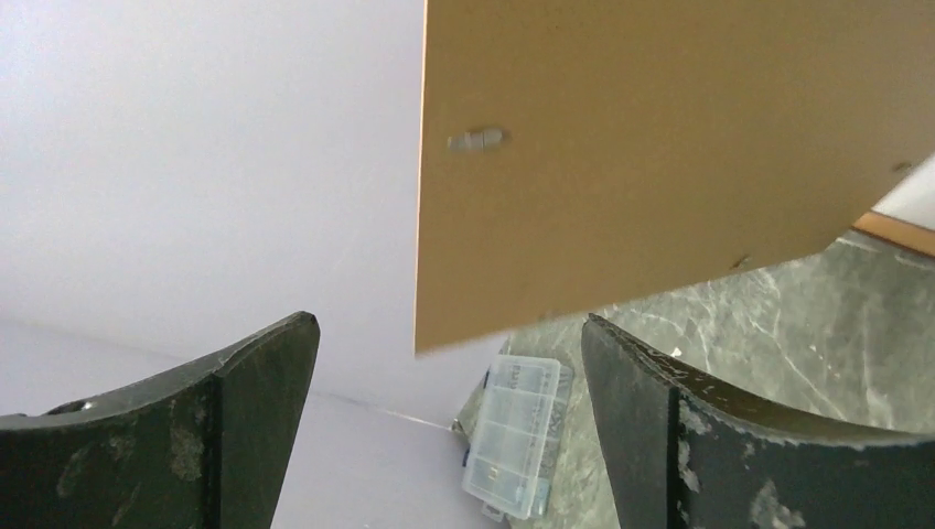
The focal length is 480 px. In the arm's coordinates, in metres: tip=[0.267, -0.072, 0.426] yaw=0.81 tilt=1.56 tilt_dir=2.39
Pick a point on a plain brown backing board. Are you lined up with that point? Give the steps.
Plain brown backing board: at (719, 123)
Going straight down, the gripper lands at: (894, 511)
Offset right in the image ≈ 0.071 m, after correcting for the viewing angle (in raw pixels, the point is left of the landing spot)
Offset up in the image ≈ 0.136 m
Image right, in the arm's axes = (cos(yaw), sin(yaw)) = (cos(0.81), sin(0.81)) = (0.689, 0.724)
Image up, in the arm's axes = (-sin(yaw), cos(yaw)) = (-0.724, 0.689)
Move = offset right × image right + offset up × image up = 0.071 × (0.689, 0.724) + 0.136 × (-0.724, 0.689) = (-0.050, 0.145) m
Target = tip + move = (0.267, -0.072) + (-0.050, 0.145) = (0.217, 0.073) m
Distance to move = √((-0.050)² + 0.145²) = 0.153 m
Lined up (within 0.02 m)? 0.153 ≥ 0.02, so no
